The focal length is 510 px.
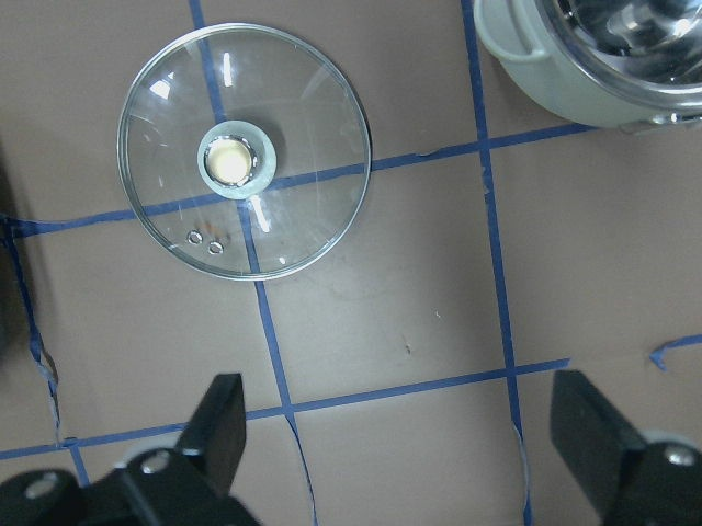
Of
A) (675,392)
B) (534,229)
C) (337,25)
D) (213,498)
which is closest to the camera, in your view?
(213,498)

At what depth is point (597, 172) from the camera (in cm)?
49.6

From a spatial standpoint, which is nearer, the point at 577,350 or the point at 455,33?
the point at 455,33

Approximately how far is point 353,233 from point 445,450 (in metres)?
0.261

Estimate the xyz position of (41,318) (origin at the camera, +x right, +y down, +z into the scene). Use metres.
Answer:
(-0.329, 0.059, 0.527)

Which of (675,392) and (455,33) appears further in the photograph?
(675,392)

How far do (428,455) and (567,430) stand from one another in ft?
1.518

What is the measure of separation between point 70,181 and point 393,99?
32.1 centimetres

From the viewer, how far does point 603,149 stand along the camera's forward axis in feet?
1.610

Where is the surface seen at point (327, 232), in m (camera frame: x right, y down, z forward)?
(-0.032, -0.028, 0.509)

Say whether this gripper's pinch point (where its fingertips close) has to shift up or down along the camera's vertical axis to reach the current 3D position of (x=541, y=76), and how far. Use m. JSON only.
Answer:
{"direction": "up", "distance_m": 0.177}

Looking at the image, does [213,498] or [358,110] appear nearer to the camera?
[213,498]

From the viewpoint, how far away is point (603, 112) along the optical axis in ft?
1.263

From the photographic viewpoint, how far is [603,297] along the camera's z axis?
52.3cm

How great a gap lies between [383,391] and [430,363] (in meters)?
0.059

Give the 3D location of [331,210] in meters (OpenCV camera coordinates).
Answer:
(-0.028, -0.049, 0.504)

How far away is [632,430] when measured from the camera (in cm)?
11.1

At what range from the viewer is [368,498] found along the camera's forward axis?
0.575 meters

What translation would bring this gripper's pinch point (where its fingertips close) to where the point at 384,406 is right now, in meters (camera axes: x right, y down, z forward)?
(0.015, 0.117, 0.391)

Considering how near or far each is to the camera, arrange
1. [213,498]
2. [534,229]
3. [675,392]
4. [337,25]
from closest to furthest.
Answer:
[213,498]
[337,25]
[534,229]
[675,392]

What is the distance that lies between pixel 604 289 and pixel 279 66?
38.9 cm

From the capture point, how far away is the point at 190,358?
0.538 meters

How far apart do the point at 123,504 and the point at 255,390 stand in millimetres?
470

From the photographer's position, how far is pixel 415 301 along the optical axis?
0.525 meters

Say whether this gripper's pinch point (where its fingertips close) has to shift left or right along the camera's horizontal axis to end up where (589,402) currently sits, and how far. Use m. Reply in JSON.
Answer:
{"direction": "right", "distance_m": 0.043}

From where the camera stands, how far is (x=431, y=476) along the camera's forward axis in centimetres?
56.9

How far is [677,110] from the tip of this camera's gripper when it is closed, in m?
0.314
